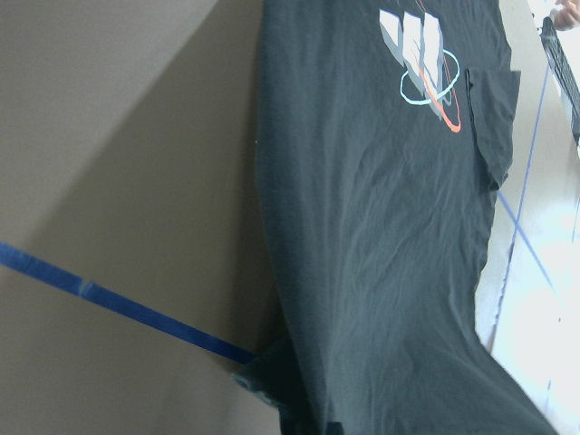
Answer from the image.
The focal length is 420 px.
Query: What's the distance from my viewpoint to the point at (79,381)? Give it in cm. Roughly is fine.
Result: 24 cm
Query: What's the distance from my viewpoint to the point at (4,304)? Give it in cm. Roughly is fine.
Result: 21 cm
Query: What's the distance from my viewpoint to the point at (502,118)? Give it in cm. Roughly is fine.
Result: 63 cm
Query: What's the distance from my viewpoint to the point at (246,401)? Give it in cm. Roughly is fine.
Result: 33 cm
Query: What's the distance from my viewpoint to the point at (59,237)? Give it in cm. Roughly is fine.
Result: 23 cm
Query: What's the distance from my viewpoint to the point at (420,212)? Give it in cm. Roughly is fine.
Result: 48 cm
